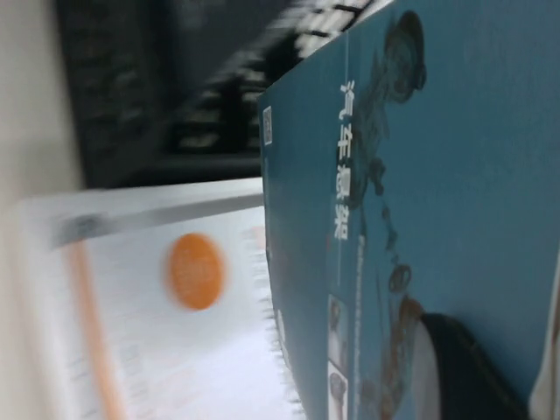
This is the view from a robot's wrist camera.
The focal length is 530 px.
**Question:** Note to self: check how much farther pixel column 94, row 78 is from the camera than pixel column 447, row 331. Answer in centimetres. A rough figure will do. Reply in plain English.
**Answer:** The depth gap between pixel column 447, row 331 and the farther pixel column 94, row 78 is 27 centimeters.

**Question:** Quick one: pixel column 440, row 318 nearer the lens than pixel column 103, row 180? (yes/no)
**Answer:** yes

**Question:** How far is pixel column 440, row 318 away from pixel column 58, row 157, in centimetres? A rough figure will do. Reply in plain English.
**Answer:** Going straight from pixel column 440, row 318 to pixel column 58, row 157 covers 35 centimeters.

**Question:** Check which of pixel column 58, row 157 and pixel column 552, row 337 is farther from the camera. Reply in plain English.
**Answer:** Of the two, pixel column 58, row 157 and pixel column 552, row 337, the farther is pixel column 58, row 157.

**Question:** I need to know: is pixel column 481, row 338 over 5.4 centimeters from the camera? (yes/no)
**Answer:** yes

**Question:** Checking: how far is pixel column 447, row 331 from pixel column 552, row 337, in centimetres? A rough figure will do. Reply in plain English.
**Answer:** The distance from pixel column 447, row 331 to pixel column 552, row 337 is 2 centimeters.

